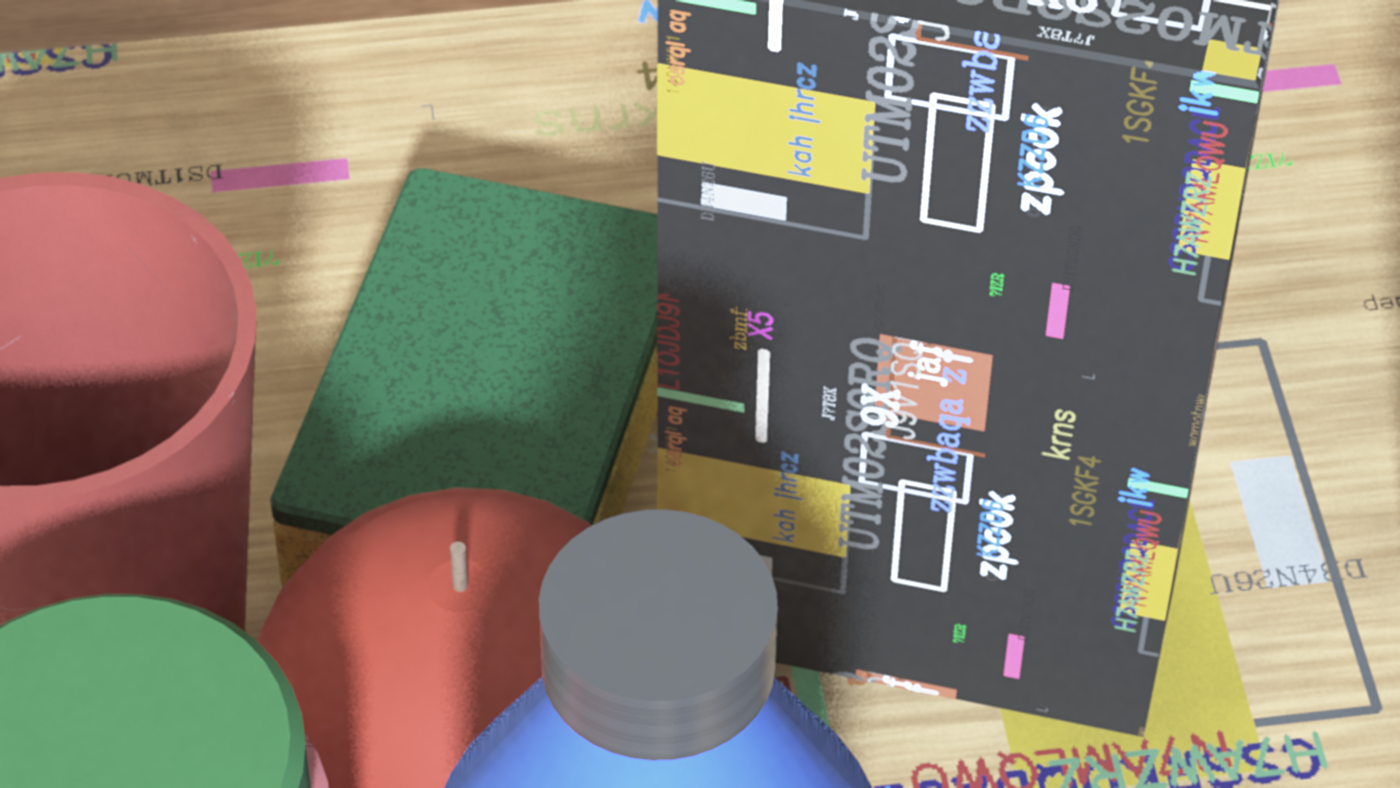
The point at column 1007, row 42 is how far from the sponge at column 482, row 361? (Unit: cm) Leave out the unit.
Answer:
17.5
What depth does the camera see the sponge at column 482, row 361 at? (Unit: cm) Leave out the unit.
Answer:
69.5
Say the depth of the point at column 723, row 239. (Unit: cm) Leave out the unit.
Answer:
59.8
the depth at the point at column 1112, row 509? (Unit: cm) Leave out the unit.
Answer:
62.6
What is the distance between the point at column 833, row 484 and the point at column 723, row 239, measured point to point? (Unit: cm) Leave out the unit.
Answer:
6.1
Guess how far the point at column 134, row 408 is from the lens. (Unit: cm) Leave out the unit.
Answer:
65.9
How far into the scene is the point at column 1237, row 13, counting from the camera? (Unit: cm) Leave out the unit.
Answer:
55.3
